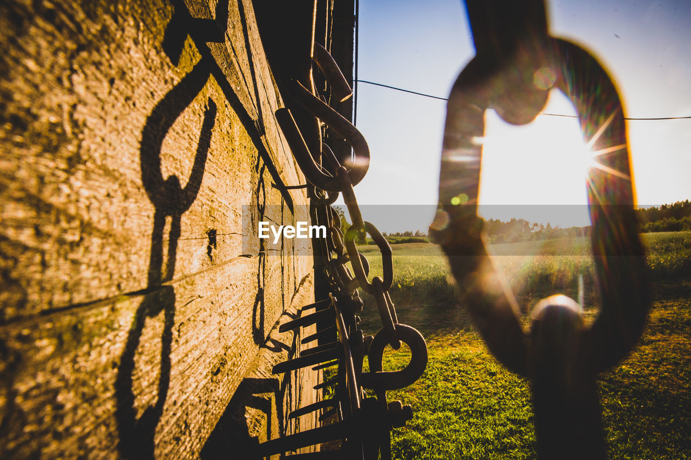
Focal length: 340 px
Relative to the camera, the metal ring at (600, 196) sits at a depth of 2.6 inches.
